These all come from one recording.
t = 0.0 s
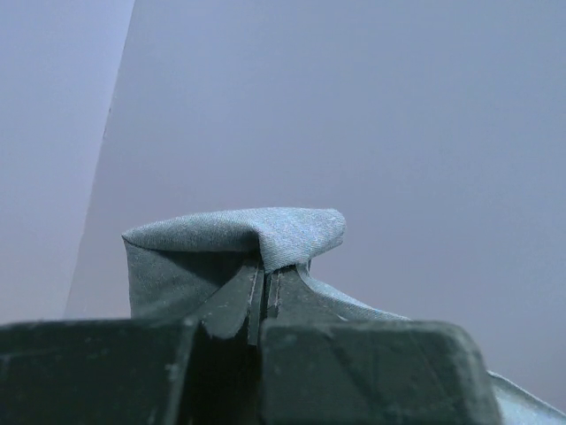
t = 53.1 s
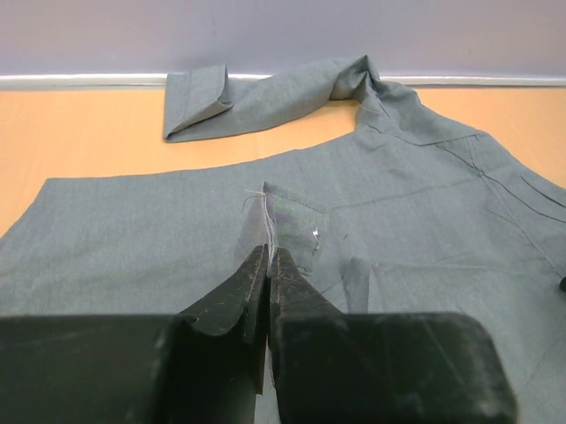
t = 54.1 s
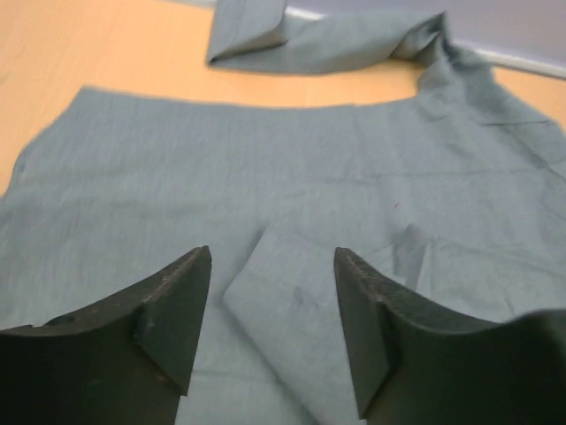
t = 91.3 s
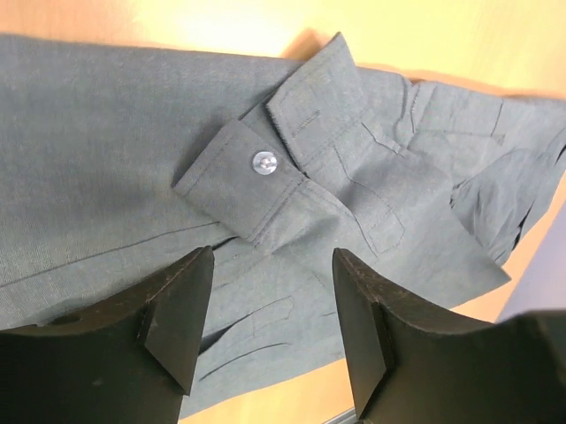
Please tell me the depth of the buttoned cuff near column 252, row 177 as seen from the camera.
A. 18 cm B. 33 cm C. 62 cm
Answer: A
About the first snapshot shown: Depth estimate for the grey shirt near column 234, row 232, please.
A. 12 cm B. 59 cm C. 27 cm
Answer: A
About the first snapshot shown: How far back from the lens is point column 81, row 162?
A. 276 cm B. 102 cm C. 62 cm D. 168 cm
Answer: C
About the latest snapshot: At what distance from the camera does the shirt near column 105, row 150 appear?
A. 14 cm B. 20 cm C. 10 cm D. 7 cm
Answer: A
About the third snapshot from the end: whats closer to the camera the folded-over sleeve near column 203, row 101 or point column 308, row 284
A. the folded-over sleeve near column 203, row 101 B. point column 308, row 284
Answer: B
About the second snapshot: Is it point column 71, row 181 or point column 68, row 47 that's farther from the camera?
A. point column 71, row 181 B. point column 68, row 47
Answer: B
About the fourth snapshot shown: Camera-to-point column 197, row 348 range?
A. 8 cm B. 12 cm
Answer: B
